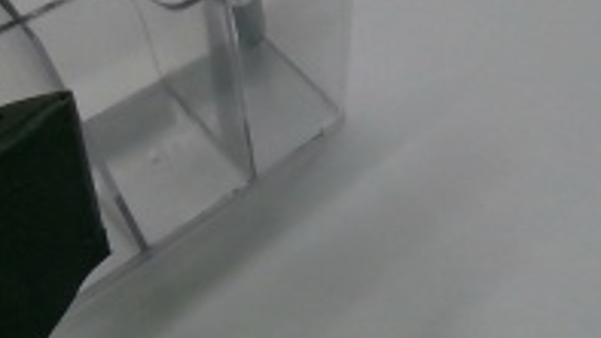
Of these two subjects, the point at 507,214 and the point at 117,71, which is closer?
the point at 117,71

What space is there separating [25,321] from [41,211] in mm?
13

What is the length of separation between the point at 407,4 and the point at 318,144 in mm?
79

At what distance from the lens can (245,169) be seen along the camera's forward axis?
21.6 cm

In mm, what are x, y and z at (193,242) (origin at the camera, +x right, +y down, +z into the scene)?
(-33, 23, 215)

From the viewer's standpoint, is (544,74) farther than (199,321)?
Yes

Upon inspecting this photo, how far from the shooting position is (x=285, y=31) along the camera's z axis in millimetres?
178

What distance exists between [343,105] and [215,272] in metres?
0.072

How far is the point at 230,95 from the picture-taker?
184mm

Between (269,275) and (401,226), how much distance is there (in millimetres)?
45

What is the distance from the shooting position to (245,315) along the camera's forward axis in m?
0.201

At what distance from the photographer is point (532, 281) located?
0.661ft

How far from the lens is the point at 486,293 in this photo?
20.0 centimetres

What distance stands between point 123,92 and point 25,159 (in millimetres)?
79

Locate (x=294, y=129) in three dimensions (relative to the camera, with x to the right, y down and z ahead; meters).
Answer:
(-0.001, -0.013, 0.219)

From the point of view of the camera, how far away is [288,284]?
0.676ft

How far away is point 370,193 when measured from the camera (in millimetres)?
222

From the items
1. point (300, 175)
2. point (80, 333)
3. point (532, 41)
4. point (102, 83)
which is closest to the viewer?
point (102, 83)

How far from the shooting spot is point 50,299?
8.4cm

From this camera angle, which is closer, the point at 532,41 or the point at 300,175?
the point at 300,175

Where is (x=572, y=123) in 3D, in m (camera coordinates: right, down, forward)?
(0.100, -0.017, 0.234)

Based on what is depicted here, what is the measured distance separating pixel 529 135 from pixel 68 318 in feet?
0.536

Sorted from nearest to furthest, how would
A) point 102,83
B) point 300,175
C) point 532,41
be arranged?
point 102,83, point 300,175, point 532,41
